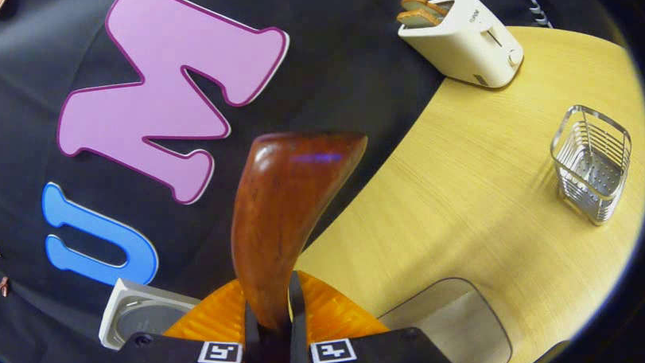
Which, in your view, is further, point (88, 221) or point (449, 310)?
point (88, 221)

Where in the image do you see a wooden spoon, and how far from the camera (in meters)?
(284, 212), 0.073 meters

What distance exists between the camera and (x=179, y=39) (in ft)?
0.884

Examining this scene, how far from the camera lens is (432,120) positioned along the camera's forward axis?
50.8 cm

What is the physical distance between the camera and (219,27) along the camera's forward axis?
0.936ft

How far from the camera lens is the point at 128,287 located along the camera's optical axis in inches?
10.86

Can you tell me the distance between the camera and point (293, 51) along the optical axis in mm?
353

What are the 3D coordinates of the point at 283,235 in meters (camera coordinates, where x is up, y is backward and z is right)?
(-0.019, -0.076, -0.011)

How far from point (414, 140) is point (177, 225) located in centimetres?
52.8

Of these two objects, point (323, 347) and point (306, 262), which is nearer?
point (323, 347)

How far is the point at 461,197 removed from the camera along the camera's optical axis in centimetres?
37.7

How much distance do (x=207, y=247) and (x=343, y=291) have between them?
0.303 metres

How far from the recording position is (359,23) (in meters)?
0.371

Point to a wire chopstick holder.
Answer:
[590,163]

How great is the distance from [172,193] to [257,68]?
11.03 inches

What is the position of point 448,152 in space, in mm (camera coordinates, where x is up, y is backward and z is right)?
(56, -441, 244)

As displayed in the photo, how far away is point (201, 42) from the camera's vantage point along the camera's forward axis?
286mm

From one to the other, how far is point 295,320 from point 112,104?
1.321 ft

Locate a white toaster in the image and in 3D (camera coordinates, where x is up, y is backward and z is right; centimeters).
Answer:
(464, 39), at (22.8, -28.6, 23.2)

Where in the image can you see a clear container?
(455, 332)

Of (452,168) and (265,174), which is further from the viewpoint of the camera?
(452,168)
